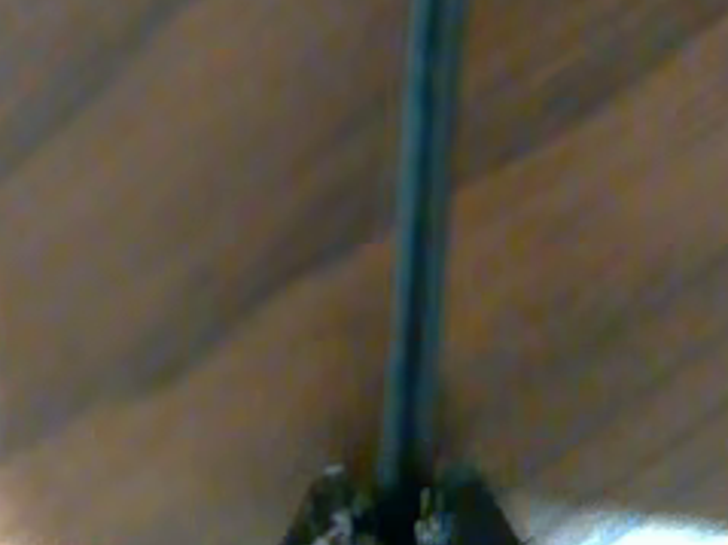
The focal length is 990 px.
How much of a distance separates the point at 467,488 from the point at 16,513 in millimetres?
48

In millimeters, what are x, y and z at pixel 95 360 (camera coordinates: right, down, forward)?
(-27, 9, 100)

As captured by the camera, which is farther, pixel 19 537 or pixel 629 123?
pixel 19 537

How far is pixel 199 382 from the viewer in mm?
99

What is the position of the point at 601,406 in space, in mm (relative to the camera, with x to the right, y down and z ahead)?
(22, 12, 93)

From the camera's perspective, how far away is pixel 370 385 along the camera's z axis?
0.096 meters

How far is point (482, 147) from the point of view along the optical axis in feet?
0.290

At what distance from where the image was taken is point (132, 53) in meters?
0.091

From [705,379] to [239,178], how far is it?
0.047 metres

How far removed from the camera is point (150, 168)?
0.094 m

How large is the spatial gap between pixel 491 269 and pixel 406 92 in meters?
0.018

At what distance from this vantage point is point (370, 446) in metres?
0.097

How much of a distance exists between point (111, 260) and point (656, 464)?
0.056 meters

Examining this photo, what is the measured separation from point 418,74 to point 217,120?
19mm

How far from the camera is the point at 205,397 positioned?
0.099 meters

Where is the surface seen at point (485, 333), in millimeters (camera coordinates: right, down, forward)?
(11, 6, 93)

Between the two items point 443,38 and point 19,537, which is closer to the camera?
point 443,38

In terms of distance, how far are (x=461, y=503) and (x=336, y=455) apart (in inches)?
0.56

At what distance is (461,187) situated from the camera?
90 millimetres

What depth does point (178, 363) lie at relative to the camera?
99 mm
